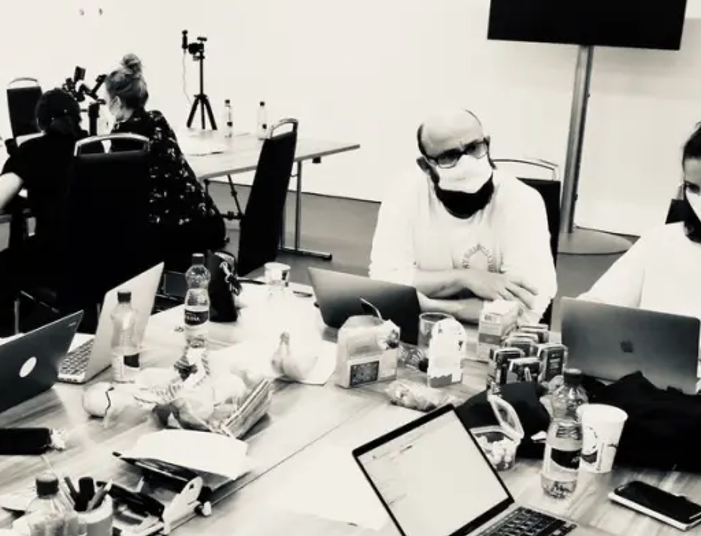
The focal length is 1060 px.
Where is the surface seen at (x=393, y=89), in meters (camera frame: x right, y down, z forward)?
(0.33, -1.38, 8.51)

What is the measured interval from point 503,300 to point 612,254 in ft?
14.2

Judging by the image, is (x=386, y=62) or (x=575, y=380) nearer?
(x=575, y=380)

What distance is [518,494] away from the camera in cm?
213

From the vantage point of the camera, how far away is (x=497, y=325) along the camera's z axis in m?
2.98

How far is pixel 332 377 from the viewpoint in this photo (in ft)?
9.06

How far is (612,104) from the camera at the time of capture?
7.68 meters

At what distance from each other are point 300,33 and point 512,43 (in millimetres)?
1854

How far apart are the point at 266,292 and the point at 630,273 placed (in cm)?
112

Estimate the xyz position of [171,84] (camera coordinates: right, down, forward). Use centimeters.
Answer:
(-158, -161, 943)

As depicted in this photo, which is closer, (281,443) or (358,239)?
(281,443)

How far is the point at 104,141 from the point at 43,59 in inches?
146

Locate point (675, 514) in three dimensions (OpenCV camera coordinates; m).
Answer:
(0.62, 0.48, 2.05)

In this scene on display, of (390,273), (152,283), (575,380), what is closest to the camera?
(575,380)

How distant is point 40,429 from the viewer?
223 cm

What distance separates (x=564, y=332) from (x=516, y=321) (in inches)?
14.3

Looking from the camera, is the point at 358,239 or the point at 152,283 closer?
the point at 152,283

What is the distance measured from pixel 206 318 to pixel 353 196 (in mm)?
5820

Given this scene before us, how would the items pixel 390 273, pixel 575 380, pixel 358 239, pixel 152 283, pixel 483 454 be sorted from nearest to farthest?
1. pixel 483 454
2. pixel 575 380
3. pixel 152 283
4. pixel 390 273
5. pixel 358 239

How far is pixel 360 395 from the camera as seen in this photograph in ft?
8.75

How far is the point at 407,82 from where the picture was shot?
8.45m

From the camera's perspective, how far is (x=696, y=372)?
8.29 feet

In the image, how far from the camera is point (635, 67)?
24.8 feet
